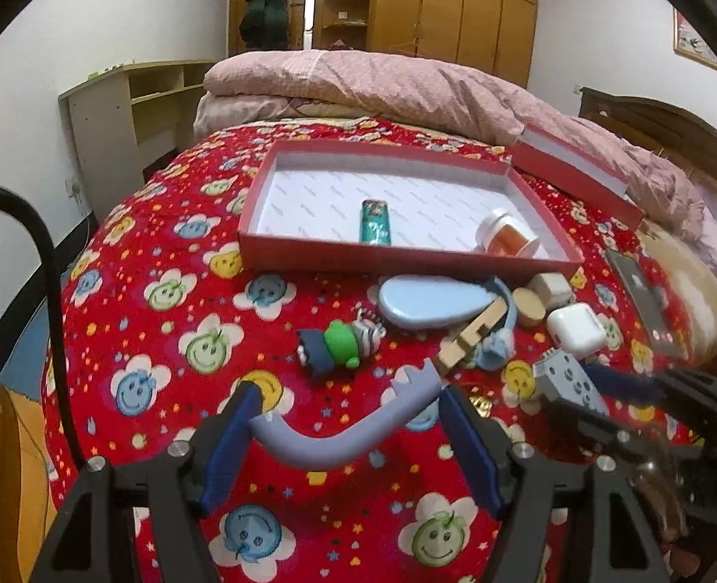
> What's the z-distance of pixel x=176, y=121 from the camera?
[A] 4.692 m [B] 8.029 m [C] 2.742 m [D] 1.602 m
[D]
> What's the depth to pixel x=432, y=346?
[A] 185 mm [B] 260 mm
[A]
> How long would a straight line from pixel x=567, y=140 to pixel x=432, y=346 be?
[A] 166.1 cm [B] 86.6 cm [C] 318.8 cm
[B]
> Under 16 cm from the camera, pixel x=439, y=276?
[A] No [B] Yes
[A]
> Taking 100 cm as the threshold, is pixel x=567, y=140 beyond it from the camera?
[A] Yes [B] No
[B]
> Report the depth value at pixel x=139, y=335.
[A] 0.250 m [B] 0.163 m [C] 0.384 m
[B]
